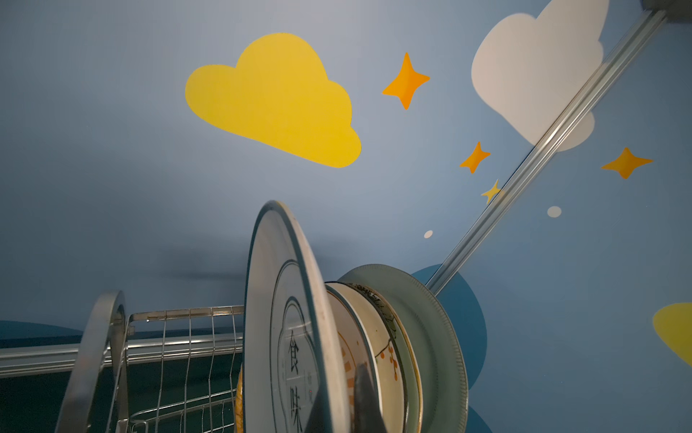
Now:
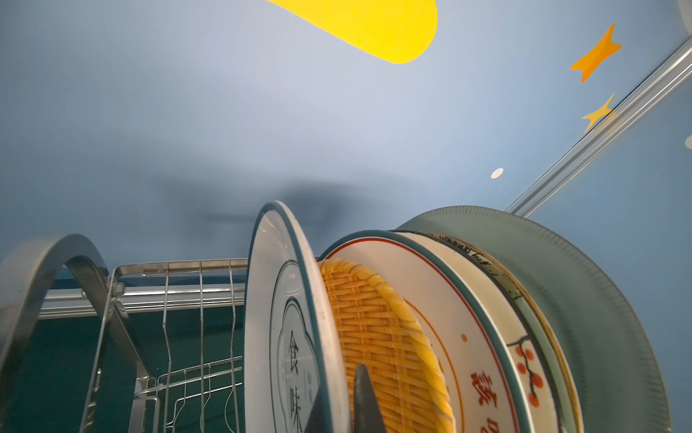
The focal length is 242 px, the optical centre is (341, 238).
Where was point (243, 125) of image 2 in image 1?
[228, 208]
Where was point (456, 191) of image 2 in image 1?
[399, 248]
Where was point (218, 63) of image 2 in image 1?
[213, 171]
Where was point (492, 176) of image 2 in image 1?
[425, 236]
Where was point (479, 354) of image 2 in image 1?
[362, 349]
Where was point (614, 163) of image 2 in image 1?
[511, 225]
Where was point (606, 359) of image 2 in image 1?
[442, 352]
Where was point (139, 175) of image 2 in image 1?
[141, 244]
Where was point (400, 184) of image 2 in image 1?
[352, 244]
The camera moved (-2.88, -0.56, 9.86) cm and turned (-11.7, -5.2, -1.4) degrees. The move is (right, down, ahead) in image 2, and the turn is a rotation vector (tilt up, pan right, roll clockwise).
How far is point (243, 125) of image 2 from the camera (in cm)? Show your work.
Match in image 1: (228, 208)
Lens distortion: small, but non-square pixels can throw off triangulation
Estimated depth ≈ 27.2 cm
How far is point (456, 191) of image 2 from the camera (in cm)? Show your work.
Match in image 1: (399, 248)
Lens distortion: small
Without the rotation = (399, 248) rotated by (11.7, 5.2, 1.4) degrees = (424, 200)
Disparity in x = 424 - 456 = -32 px
Pixels from centre = 424 - 341 = 83 px
Depth = (focal length * move right - pixels from centre * move ahead) / disparity = (242 * (-2.88) - 83 * 9.86) / (-32) = (-696.96 - 818.38) / (-32) = -1515.34 / (-32) = 47.4 cm
